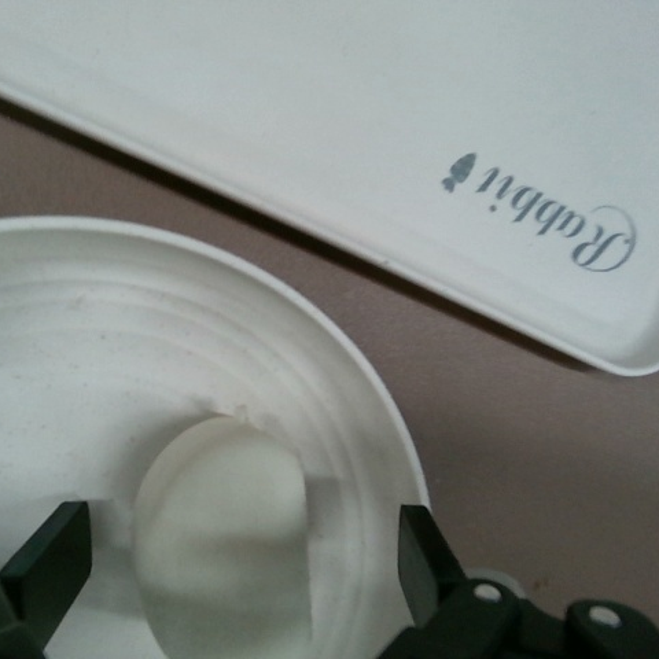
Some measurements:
Input: Placing a thin print of this photo face up on a lightbox and looking down, which side would the tray at column 507, row 151 appear on: left or right?
A: left
B: right
Output: B
Input: Once the photo is flipped top to bottom, which side of the frame holds the tray at column 507, row 151, left or right?
A: left
B: right
Output: B
Input: Someone directly behind the camera, looking where it looks, wants to face the plate at column 21, row 357. Should they turn right or left?
A: left
B: right
Output: A
Input: Suppose I mirror this picture across its vertical axis. Would the plate at column 21, row 357 then appear on the right or left?
A: right
B: left
Output: A
